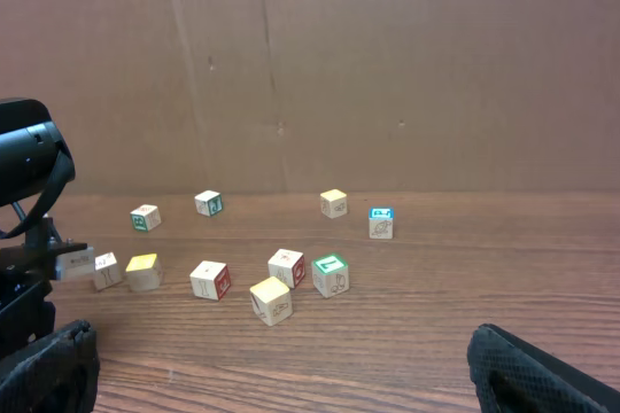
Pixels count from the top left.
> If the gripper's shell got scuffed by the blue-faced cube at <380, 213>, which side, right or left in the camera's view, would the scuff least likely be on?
Left.
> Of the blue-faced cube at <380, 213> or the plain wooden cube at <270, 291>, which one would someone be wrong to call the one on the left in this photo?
The blue-faced cube.
